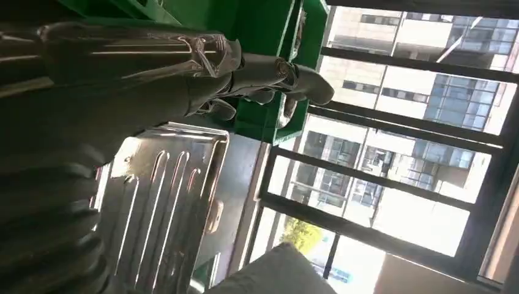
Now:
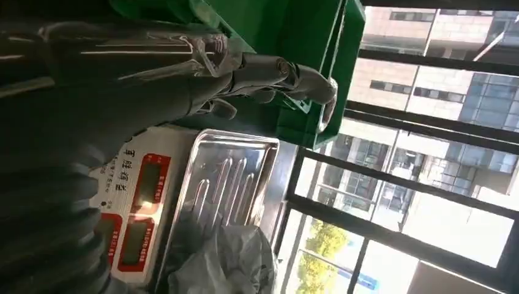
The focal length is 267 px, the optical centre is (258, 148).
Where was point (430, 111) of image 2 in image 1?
[398, 110]
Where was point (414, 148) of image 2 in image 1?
[383, 146]
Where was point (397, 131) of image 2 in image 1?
[367, 130]
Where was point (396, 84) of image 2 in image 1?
[367, 84]
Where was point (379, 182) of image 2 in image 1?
[351, 179]
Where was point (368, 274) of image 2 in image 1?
[341, 269]
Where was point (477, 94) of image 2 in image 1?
[439, 95]
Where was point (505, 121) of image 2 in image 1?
[463, 120]
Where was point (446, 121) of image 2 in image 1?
[412, 120]
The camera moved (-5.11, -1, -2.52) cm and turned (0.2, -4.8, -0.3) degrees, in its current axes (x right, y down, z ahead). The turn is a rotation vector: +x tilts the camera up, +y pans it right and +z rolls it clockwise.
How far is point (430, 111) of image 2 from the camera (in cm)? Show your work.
Match in image 1: (398, 110)
Lens distortion: small
With the camera's turn undone = (398, 110) rotated by (-0.2, 4.8, 0.3) degrees = (428, 110)
Parallax in x = 428 - 430 = -2 px, too small to triangulate
Depth by eye: about 258.4 cm
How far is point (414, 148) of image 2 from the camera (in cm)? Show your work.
Match in image 1: (383, 146)
Lens distortion: small
With the camera's turn undone = (383, 146) rotated by (-0.2, 4.8, 0.3) degrees = (411, 148)
Parallax in x = 411 - 414 = -3 px, too small to triangulate
Depth by eye: about 255.7 cm
